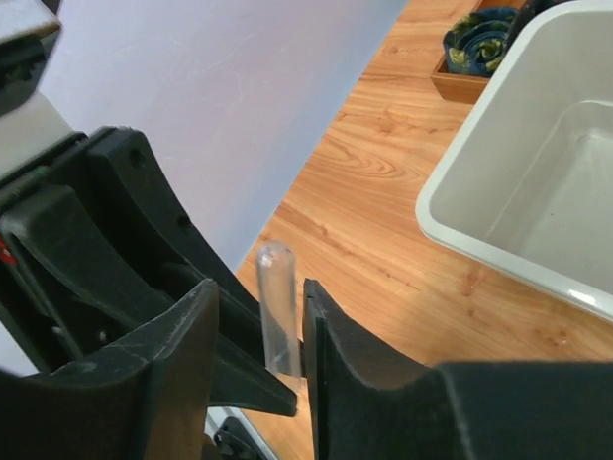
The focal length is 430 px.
1. Work out how far the white bin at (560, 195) is from the camera's viewpoint.
A: 60 centimeters B: 41 centimeters
B: 41 centimeters
2. Need to know: does aligning with the white bin require a leftward move of the jaws?
A: No B: Yes
A: No
